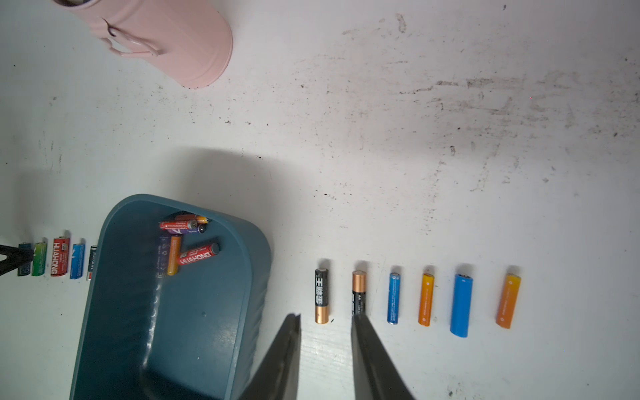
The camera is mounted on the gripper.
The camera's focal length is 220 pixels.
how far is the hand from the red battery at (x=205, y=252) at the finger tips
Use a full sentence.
The red battery at (x=205, y=252) is located 19.7cm from the end effector's fingertips.
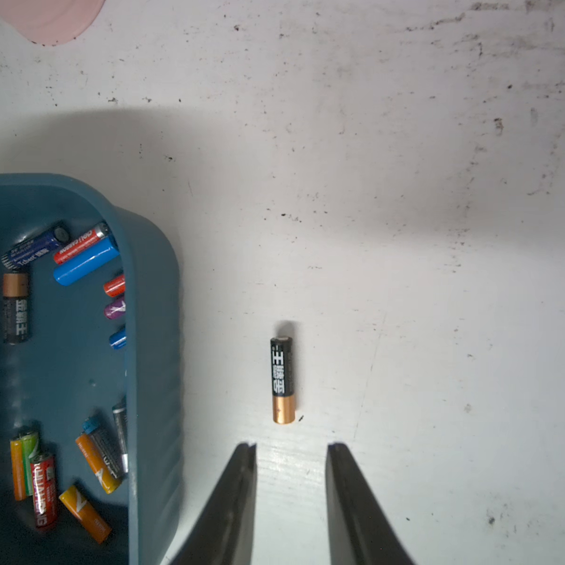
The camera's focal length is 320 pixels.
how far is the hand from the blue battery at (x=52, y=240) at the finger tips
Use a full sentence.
The blue battery at (x=52, y=240) is located 21.1cm from the end effector's fingertips.
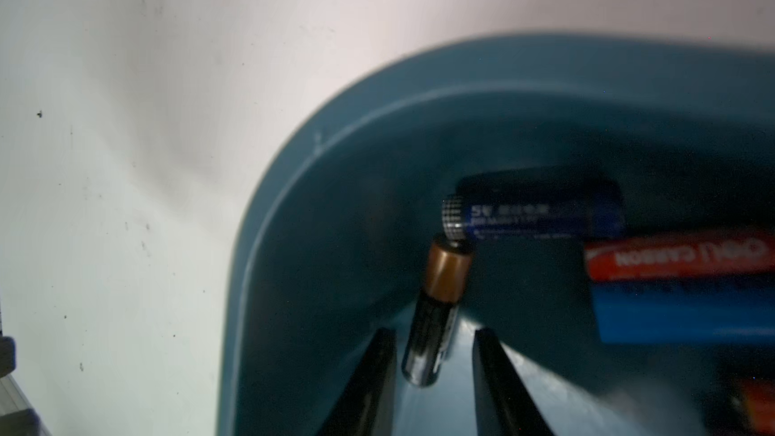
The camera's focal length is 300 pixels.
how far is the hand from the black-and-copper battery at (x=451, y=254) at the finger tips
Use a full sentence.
The black-and-copper battery at (x=451, y=254) is located 2.9cm from the end effector's fingertips.
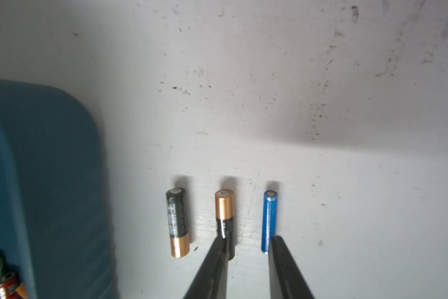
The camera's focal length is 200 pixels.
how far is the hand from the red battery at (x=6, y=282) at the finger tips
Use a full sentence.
The red battery at (x=6, y=282) is located 24.9cm from the end effector's fingertips.
